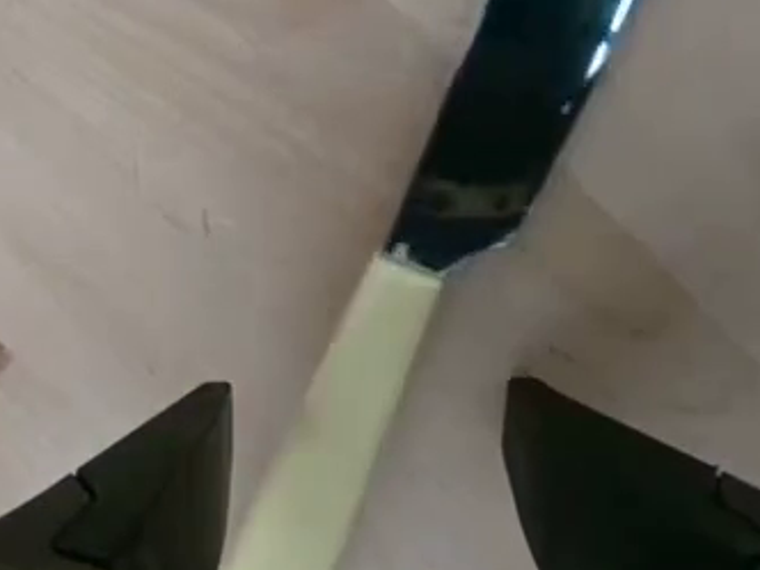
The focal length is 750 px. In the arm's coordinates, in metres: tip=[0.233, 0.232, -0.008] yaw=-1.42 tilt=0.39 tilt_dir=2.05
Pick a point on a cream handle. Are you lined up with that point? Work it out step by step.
Cream handle: at (303, 511)
Spot straight below the gripper: (366, 410)
Gap right in the image ≈ -0.008 m
Gap up in the image ≈ -0.022 m
Image right, in the arm's axes = (cos(yaw), sin(yaw)) = (cos(-1.42), sin(-1.42)) = (0.150, -0.989)
Image up, in the arm's axes = (-sin(yaw), cos(yaw)) = (0.989, 0.150)
Move = gap right × image right + gap up × image up = -0.008 × (0.150, -0.989) + (-0.022) × (0.989, 0.150) = (-0.023, 0.005) m
New position = tip + move = (0.233, 0.232) + (-0.023, 0.005) = (0.210, 0.237) m
Distance to move = √((-0.023)² + 0.005²) = 0.024 m
Lined up (within 0.02 m)? 0.024 ≥ 0.02, so no
